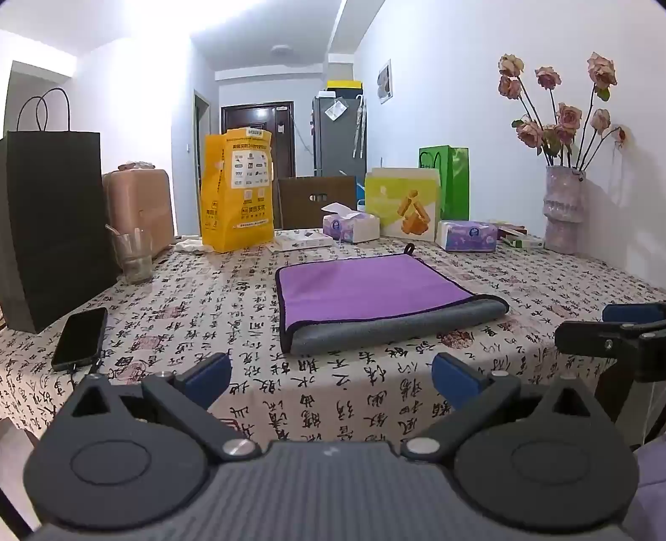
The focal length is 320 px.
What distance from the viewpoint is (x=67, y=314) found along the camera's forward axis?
403mm

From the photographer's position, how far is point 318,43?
11.102ft

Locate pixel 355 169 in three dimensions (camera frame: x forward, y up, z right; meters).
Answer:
(3.421, 1.136, 0.249)

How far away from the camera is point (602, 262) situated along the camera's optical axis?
63.4cm

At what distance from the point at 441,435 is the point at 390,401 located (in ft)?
0.814

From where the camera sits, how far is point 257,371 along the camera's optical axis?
29.5 cm

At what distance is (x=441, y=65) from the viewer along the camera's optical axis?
1434 millimetres

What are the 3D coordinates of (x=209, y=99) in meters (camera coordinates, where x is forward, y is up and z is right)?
(3.919, 2.532, -1.808)

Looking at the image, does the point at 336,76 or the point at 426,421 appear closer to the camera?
the point at 426,421

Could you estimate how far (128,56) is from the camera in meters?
2.198

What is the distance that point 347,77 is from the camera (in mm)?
3602

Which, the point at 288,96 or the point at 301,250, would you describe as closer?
the point at 301,250

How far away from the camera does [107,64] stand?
2014 mm

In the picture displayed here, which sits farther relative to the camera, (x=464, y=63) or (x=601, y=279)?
(x=464, y=63)

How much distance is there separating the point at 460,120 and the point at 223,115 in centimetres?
440.7

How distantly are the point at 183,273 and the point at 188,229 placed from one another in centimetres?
301.4

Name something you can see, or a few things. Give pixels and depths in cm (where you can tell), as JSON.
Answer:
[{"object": "bench", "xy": [232, 292], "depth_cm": 50.3}, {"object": "phone", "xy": [80, 338], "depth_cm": 31.9}, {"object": "glass", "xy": [133, 254]}, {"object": "towel", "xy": [376, 292], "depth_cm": 48.5}, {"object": "yellow printed bag", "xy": [236, 191], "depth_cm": 73.5}, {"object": "black paper bag", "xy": [55, 225]}]

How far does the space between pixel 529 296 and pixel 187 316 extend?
0.537 m
